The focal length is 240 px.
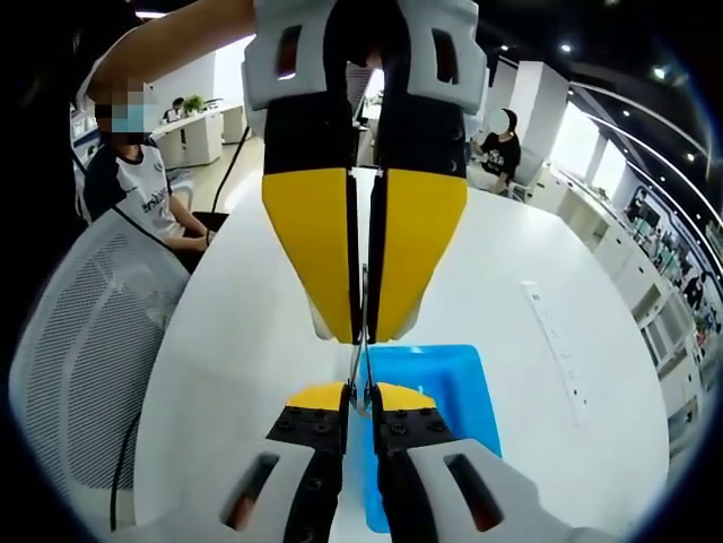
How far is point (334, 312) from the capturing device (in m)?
0.064

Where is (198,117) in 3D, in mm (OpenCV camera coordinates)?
(-2244, -2169, 2104)

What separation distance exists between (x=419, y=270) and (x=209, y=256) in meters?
0.380

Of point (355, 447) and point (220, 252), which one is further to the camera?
point (220, 252)

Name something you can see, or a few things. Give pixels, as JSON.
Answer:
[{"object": "person", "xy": [130, 171]}, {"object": "tweezers", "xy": [362, 341]}]

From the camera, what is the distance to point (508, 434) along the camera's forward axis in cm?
19.7

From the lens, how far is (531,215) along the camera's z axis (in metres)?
0.675

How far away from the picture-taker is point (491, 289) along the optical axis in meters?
0.368

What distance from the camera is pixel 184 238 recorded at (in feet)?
2.045

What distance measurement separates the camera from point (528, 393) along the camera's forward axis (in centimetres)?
23.6

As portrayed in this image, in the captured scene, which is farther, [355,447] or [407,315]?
[355,447]

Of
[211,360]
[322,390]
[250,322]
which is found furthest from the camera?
[250,322]

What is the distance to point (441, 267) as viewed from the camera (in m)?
0.387

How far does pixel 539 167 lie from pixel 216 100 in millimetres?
4809

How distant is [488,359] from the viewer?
27.2 cm

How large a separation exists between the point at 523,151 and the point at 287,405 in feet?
8.075

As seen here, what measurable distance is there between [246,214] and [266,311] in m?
0.248

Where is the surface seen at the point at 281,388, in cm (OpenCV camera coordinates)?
(-8.4, 11.4, 21.7)
